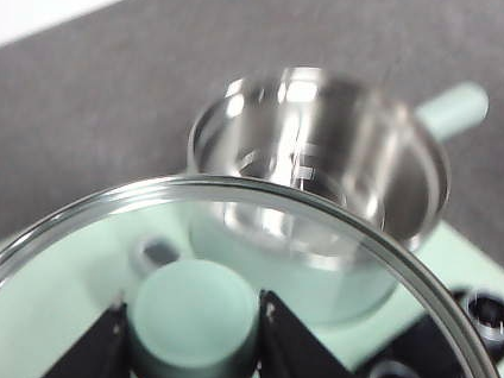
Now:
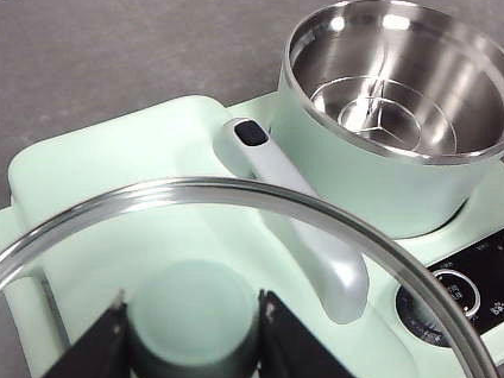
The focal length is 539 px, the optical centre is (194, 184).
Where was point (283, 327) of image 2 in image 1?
on the gripper
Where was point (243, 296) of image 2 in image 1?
moved
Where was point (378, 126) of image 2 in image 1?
hidden
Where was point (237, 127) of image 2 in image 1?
[144, 249]
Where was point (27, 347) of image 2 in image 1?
out of view
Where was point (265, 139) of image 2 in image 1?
[177, 259]
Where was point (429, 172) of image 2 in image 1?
[356, 275]
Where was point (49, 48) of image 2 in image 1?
out of view
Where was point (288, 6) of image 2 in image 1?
[200, 57]
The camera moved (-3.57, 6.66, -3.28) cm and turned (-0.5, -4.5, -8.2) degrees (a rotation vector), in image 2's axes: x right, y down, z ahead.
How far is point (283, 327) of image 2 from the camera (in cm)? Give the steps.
In image 1: it moves with the camera, so can't triangulate
Depth ≈ 10.1 cm
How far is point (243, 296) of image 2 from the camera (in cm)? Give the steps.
In image 1: it moved, so can't triangulate
Depth ≈ 11.7 cm
